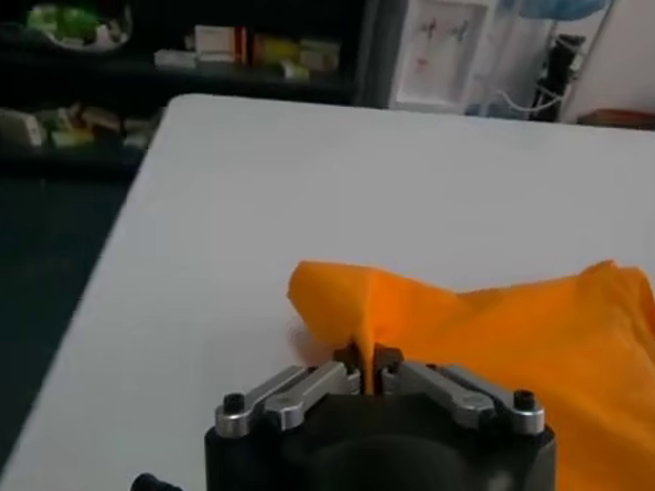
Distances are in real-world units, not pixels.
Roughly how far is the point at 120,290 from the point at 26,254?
4.683 ft

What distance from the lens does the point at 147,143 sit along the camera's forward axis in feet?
5.912

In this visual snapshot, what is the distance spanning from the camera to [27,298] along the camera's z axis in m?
1.324

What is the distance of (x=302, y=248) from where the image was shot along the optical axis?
354 millimetres

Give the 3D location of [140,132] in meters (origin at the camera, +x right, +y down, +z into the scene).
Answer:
(-0.763, -0.460, 1.820)

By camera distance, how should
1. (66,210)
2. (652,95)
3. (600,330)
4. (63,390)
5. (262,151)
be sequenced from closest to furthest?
(63,390)
(600,330)
(262,151)
(66,210)
(652,95)

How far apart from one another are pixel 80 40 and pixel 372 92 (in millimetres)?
991

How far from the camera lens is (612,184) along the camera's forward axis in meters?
0.492

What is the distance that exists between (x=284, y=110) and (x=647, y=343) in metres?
0.445

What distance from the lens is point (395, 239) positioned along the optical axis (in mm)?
375

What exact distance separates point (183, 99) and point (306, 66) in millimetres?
1222

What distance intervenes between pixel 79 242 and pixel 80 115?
58.0 centimetres

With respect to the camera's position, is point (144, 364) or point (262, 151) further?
point (262, 151)

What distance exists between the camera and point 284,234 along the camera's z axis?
1.197ft

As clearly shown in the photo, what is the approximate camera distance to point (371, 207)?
407mm

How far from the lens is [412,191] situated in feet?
1.434

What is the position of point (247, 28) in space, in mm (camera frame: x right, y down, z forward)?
(-300, -815, 1662)

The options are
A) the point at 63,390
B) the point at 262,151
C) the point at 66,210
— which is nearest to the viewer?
the point at 63,390

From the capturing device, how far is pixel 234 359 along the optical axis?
269mm

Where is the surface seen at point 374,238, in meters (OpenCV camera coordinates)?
(0.040, -0.006, 0.374)

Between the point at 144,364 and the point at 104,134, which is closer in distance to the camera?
the point at 144,364

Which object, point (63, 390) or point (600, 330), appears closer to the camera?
point (63, 390)

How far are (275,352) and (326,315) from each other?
0.043 metres
